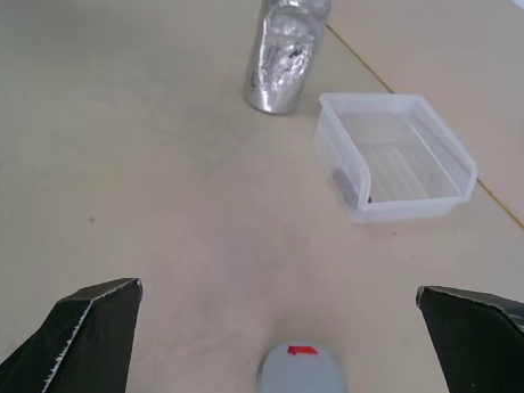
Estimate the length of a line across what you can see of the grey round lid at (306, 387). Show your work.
True size ≈ 4.8 cm
Opposite edges: (258, 387), (346, 387)
Apparent size = 346 - 258 = 88 px
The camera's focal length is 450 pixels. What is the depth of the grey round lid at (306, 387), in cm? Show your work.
Depth = focal length · true size / apparent size = 450 · 4.8 / 88 = 24.5 cm
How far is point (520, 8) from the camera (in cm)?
68.7
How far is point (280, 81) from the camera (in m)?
0.367
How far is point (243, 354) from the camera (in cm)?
24.9
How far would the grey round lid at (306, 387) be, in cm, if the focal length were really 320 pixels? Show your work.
Depth = focal length · true size / apparent size = 320 · 4.8 / 88 = 17.5 cm
